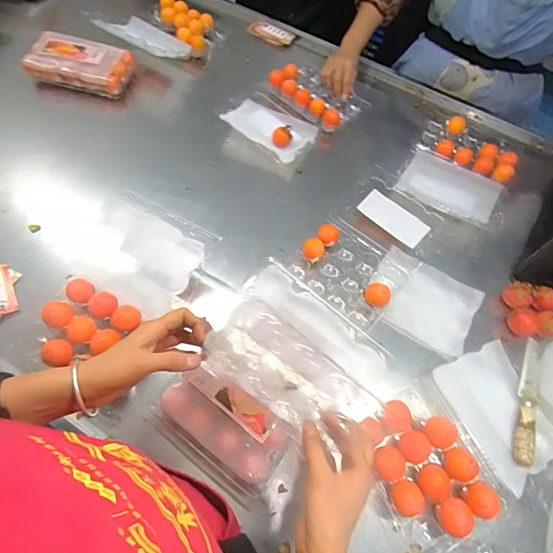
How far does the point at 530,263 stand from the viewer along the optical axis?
0.669 metres

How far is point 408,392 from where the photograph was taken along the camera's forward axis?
23.15 inches

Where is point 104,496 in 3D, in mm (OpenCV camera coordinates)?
(-107, 137, 228)

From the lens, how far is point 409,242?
28.18 inches

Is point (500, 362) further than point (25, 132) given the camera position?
No

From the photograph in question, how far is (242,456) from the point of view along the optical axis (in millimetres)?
493

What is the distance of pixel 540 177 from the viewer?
86.8 centimetres

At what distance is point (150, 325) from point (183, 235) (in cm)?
23.3

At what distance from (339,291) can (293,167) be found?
31.2cm

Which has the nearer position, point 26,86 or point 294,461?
point 294,461

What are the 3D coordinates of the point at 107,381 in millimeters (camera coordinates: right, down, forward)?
(-168, 104, 365)

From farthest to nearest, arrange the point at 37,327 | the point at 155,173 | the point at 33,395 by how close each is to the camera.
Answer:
the point at 155,173 → the point at 37,327 → the point at 33,395

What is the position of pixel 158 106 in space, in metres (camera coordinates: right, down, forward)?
(-0.301, -0.432, 0.931)

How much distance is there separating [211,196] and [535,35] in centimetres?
75.4

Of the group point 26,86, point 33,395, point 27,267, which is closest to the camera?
point 33,395

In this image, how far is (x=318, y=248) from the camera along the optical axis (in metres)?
0.663

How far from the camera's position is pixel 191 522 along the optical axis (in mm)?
311

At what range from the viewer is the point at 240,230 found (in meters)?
0.737

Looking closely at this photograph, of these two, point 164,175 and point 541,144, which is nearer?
point 164,175

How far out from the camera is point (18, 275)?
0.632m

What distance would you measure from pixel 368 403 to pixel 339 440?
176 millimetres

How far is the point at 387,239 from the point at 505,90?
0.526 m

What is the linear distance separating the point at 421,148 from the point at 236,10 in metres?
0.682
